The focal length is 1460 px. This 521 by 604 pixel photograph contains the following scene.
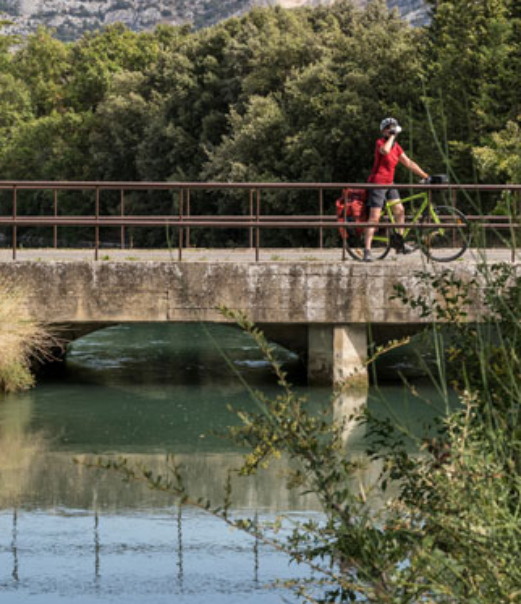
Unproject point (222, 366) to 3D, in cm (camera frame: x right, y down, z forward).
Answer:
(-49, 83, 1876)

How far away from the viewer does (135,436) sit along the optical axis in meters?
13.1

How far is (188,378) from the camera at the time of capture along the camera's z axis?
1778cm

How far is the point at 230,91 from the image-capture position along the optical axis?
129 ft

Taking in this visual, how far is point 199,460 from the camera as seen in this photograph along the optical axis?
12.1 meters

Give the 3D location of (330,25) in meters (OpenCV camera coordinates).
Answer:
(1.77, -6.98, 37.25)

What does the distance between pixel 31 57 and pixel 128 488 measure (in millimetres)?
53084

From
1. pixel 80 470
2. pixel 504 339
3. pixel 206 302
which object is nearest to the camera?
pixel 504 339

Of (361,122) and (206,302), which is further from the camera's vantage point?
(361,122)

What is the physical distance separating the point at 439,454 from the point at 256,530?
0.63 meters

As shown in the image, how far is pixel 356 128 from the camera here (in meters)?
32.6

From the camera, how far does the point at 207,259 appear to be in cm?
1648

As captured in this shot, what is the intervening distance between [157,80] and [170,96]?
7.68 ft

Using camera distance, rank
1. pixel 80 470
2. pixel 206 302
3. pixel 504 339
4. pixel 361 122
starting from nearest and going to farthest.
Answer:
pixel 504 339 → pixel 80 470 → pixel 206 302 → pixel 361 122

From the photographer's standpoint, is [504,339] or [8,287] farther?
[8,287]

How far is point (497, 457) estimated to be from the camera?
370 centimetres

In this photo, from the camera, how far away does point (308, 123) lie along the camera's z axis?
111 feet

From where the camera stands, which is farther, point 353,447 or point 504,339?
point 353,447

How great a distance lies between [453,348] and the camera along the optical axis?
4596 millimetres

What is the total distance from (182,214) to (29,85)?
155 feet

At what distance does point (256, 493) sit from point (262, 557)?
236 cm

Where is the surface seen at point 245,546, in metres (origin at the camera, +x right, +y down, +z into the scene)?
(-0.09, 1.45, 8.59)

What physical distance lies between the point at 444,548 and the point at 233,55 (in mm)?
35344
